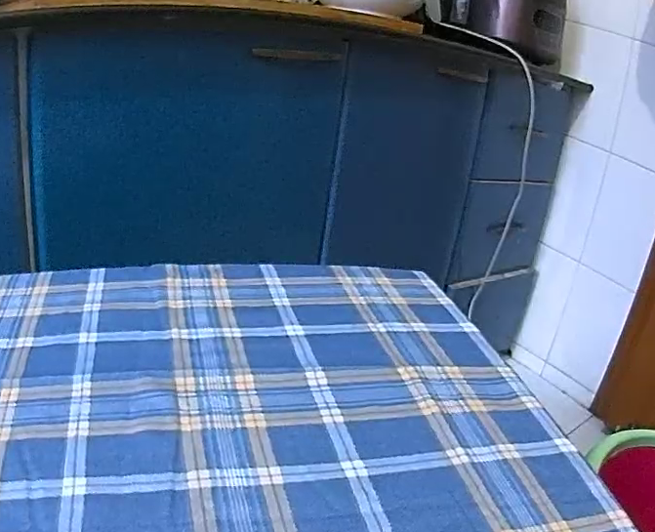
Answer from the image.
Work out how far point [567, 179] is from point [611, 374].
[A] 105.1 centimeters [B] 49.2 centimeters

B

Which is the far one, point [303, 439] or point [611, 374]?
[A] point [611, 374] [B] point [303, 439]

A

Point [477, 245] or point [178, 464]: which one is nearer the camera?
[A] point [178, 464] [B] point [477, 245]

A

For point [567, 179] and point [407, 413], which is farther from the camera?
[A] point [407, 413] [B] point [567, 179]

B

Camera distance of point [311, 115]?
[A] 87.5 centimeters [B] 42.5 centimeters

A

